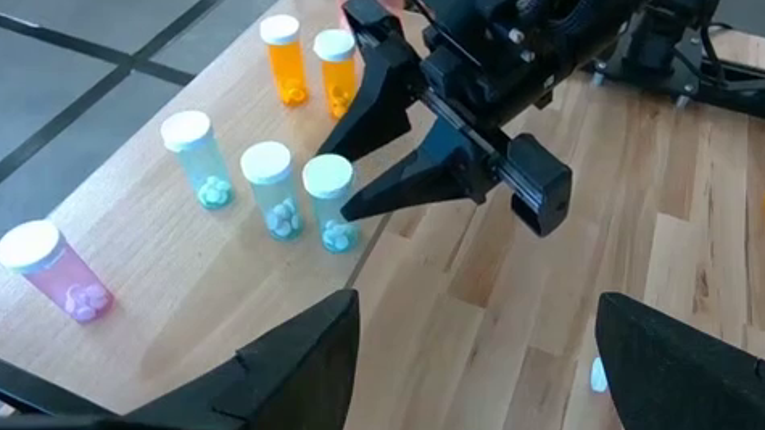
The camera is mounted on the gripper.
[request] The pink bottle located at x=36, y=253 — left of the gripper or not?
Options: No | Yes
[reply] Yes
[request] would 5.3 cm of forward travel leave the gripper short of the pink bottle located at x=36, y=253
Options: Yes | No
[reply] Yes
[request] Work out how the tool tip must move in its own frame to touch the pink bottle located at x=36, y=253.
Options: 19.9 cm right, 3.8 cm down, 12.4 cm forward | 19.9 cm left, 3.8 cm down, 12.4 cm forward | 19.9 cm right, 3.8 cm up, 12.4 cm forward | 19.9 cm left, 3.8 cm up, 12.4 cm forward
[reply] 19.9 cm left, 3.8 cm down, 12.4 cm forward
